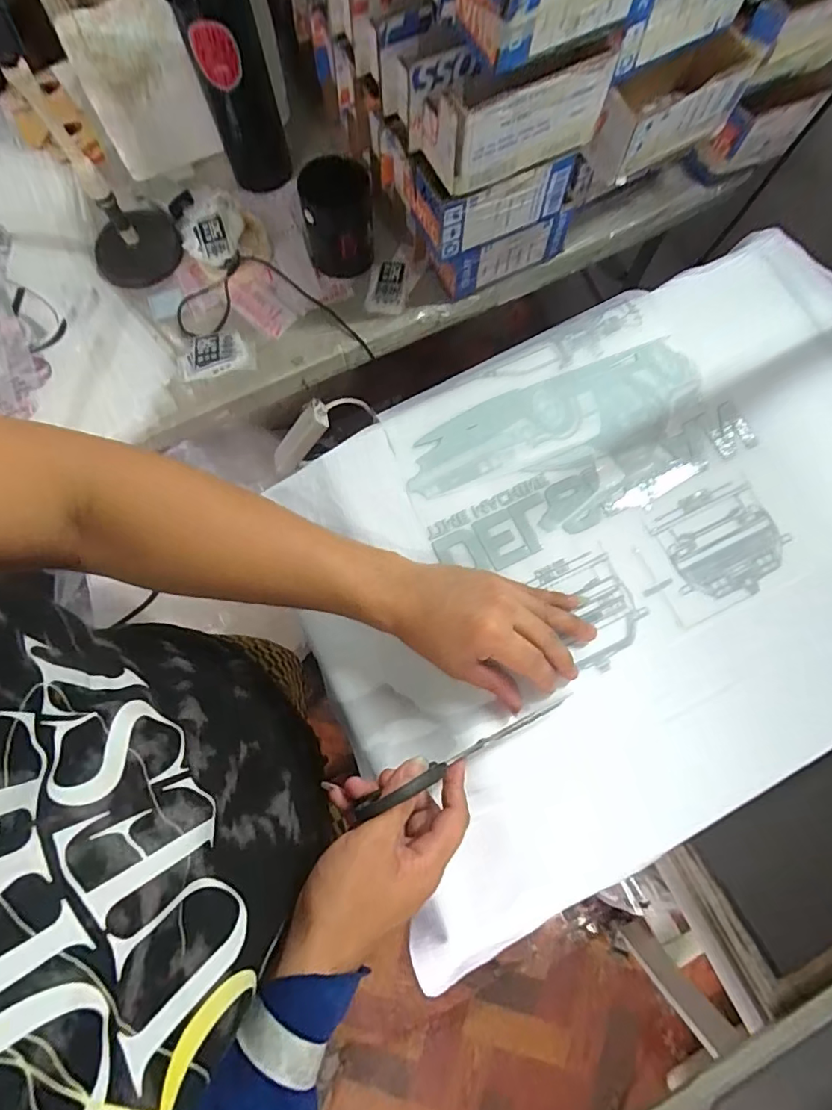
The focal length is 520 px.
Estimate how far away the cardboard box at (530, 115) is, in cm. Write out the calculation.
Edge pixels: (419, 148), (615, 68)
Actual span ≈ 18.5 cm
Span in pixels = √((615 − 419)² + (148 − 68)²) = 212 px
Depth = focal length × actual span ÷ span in pixels = 520 × 18.5 ÷ 212 = 45.4 cm
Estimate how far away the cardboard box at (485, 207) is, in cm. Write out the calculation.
Edge pixels: (411, 207), (562, 206)
Actual span ≈ 15.6 cm
Span in pixels = √((562 − 411)² + (207 − 206)²) = 151 px
Depth = focal length × actual span ÷ span in pixels = 520 × 15.6 ÷ 151 = 53.7 cm
